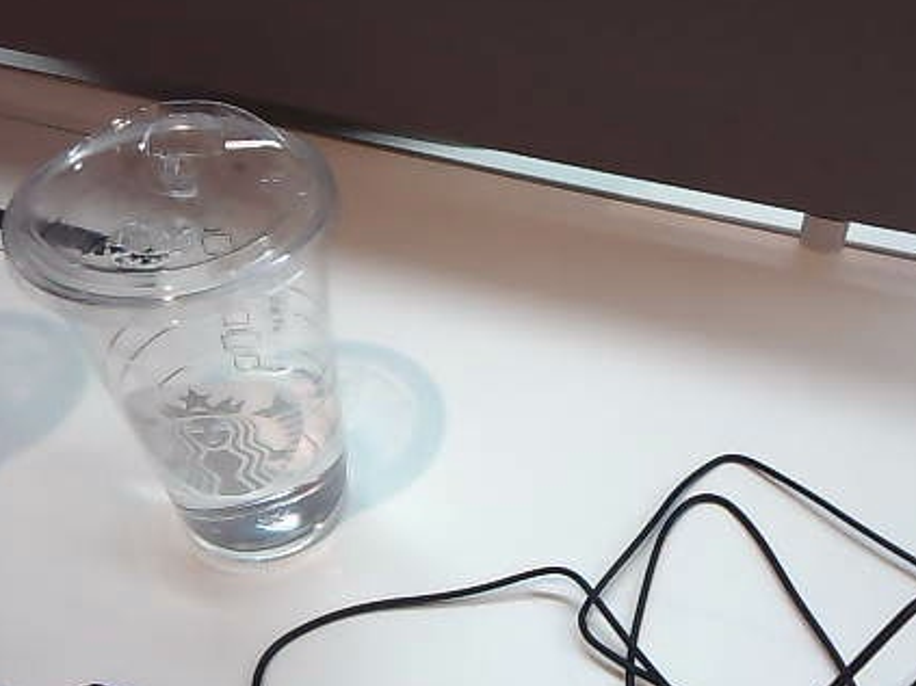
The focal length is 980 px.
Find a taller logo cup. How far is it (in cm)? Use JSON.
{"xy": [208, 332], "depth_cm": 28.7}
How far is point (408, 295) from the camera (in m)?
0.49
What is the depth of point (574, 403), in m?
0.44
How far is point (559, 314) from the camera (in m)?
0.48
